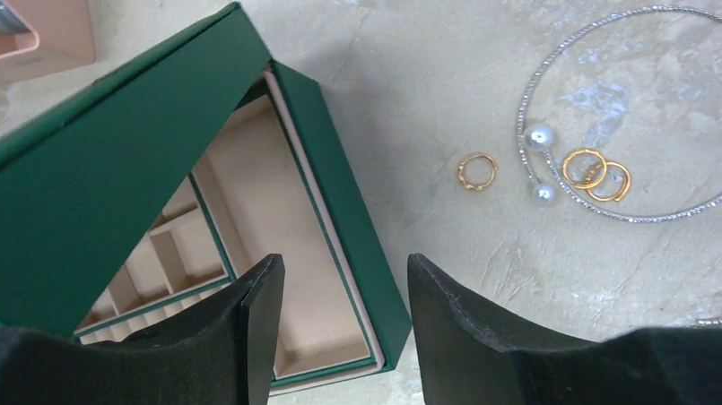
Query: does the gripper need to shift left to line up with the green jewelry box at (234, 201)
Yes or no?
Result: yes
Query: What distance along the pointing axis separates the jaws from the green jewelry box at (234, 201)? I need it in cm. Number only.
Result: 9.3
